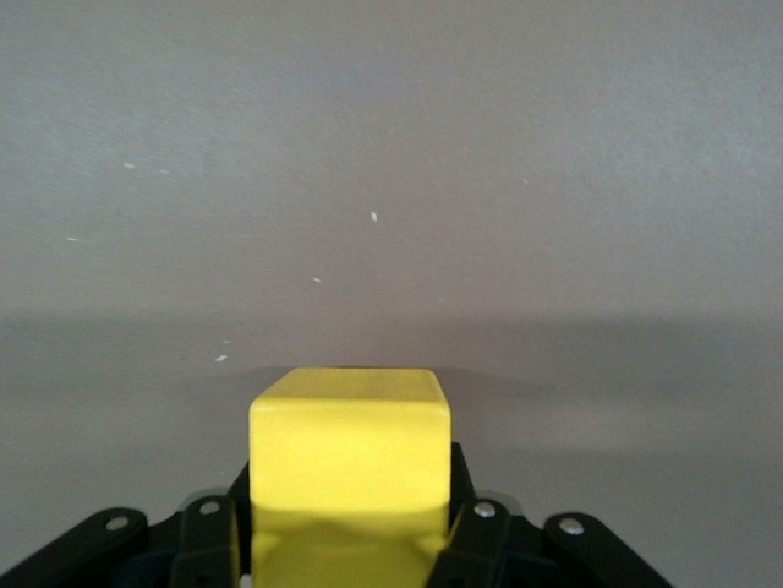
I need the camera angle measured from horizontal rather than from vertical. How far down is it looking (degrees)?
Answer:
About 83°.
